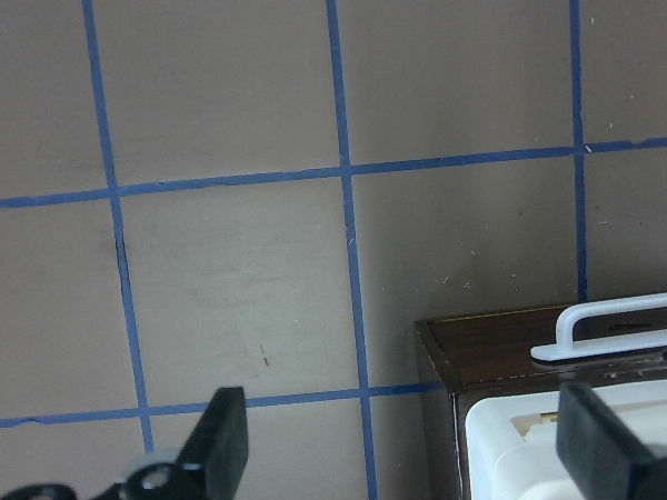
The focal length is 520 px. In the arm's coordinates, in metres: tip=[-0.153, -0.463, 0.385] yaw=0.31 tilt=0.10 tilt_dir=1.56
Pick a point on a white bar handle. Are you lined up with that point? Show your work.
White bar handle: at (564, 349)
Going straight down, the gripper lands at: (373, 261)
Error right in the image ≈ 0.135 m
Error up in the image ≈ -0.050 m
Image right, in the arm's axes = (cos(yaw), sin(yaw)) = (cos(0.31), sin(0.31)) = (0.952, 0.305)
Image up, in the arm's axes = (-sin(yaw), cos(yaw)) = (-0.305, 0.952)
Move = error right × image right + error up × image up = 0.135 × (0.952, 0.305) + (-0.050) × (-0.305, 0.952) = (0.144, -0.006) m
Goal = tip + move = (-0.153, -0.463) + (0.144, -0.006) = (-0.009, -0.469) m
Distance to move = √(0.144² + (-0.006)²) = 0.144 m
Lined up (within 0.02 m)? 0.144 ≥ 0.02, so no
